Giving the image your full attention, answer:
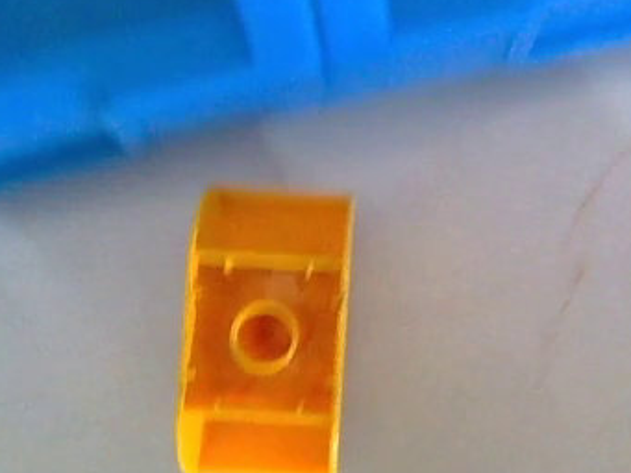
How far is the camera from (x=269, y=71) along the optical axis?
0.134m

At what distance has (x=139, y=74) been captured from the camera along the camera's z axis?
134mm

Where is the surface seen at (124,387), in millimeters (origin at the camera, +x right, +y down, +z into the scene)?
(-46, 37, 187)

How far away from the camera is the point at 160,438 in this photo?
185 millimetres

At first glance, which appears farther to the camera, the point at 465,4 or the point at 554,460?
the point at 554,460

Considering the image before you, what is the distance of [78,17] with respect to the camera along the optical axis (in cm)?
19.1

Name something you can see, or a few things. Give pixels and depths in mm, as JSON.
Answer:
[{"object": "upturned orange brick", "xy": [269, 363], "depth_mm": 144}]

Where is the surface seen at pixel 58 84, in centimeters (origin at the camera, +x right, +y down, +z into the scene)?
(-4.4, -2.6, 13.5)

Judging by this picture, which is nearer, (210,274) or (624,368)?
(210,274)

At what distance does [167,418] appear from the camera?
185 millimetres

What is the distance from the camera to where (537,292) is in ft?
0.598

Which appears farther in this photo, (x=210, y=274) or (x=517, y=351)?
(x=517, y=351)

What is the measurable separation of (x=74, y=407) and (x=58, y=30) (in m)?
0.093

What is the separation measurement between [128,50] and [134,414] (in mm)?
93

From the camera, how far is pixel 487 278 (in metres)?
0.183

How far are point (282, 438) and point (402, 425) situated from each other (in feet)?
0.148

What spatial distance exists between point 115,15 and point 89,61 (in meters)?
0.061

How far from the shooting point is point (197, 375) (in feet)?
0.478
